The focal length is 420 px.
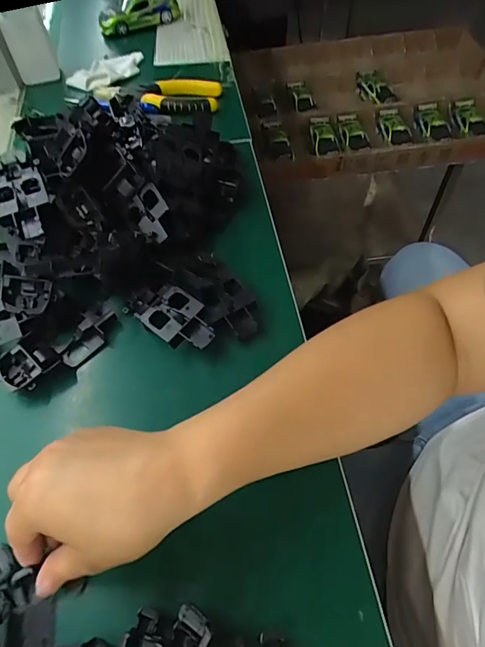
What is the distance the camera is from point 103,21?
0.65 meters

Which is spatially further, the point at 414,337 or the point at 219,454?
the point at 414,337

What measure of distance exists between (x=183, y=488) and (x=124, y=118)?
0.38 m

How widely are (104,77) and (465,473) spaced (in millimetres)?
636

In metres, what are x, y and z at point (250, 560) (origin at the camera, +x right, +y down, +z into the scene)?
(0.005, 0.156, 0.274)

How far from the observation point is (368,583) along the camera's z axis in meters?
0.26

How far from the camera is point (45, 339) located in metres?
0.36

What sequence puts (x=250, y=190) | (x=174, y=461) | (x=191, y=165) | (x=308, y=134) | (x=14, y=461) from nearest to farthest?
(x=174, y=461)
(x=14, y=461)
(x=191, y=165)
(x=250, y=190)
(x=308, y=134)

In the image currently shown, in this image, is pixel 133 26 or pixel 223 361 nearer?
pixel 223 361

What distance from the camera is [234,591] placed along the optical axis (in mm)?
264

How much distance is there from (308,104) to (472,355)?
0.78m

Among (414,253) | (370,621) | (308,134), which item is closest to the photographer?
(370,621)

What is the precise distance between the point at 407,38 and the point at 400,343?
915mm

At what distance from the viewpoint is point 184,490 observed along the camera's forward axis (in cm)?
22.1

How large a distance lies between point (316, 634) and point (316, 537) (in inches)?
2.06

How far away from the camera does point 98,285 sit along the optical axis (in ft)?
1.26

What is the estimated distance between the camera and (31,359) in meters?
0.34

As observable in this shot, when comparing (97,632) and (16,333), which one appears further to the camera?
(16,333)

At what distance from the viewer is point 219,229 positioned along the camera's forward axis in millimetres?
433

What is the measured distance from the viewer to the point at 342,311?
823 mm

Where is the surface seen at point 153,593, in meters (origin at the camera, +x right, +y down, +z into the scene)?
(-0.056, 0.169, 0.261)

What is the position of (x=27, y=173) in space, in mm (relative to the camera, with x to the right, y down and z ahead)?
(-187, -130, 368)

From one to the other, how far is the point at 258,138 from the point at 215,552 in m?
0.77
